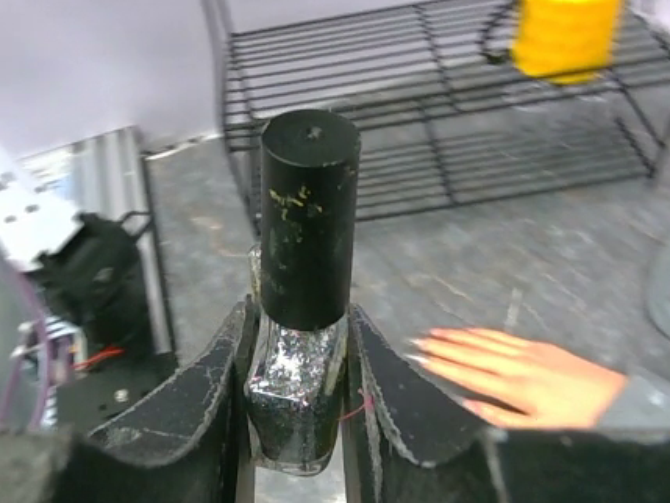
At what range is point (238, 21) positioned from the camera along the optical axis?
0.742m

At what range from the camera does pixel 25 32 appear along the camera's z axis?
0.669m

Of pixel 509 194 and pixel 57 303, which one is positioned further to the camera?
pixel 509 194

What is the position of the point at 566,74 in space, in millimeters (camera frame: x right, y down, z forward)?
(204, -157, 540)

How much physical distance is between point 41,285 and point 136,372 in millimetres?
129

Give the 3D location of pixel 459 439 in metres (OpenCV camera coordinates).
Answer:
(0.015, 0.022, 0.072)

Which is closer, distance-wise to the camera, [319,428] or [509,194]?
[319,428]

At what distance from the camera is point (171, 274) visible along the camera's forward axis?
0.656m

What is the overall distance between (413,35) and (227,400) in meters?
0.811

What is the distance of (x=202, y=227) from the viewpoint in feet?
2.266

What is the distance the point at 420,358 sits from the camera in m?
0.549

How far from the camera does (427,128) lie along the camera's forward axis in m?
0.742

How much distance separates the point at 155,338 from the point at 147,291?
5.7 cm

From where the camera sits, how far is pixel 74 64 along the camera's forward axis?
71.6cm

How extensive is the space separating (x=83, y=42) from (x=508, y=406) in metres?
0.607

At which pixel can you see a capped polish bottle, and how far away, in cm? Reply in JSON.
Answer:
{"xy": [310, 224], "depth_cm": 8.7}

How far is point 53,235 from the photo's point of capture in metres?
0.482

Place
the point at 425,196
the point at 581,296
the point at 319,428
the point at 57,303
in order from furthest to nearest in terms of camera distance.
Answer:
the point at 425,196
the point at 581,296
the point at 57,303
the point at 319,428
